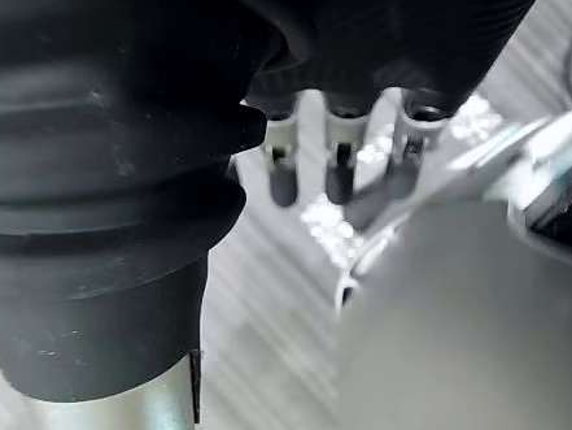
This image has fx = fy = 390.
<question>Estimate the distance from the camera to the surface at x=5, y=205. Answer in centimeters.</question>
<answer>5.0 cm</answer>
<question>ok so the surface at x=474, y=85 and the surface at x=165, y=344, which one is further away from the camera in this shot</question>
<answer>The surface at x=474, y=85</answer>
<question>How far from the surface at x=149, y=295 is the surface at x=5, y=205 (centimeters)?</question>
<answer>2.4 cm</answer>
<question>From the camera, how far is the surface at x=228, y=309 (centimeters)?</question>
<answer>57.5 cm</answer>
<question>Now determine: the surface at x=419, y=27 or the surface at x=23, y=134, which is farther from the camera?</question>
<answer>The surface at x=419, y=27</answer>
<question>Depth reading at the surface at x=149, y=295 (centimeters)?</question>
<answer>6.4 cm</answer>
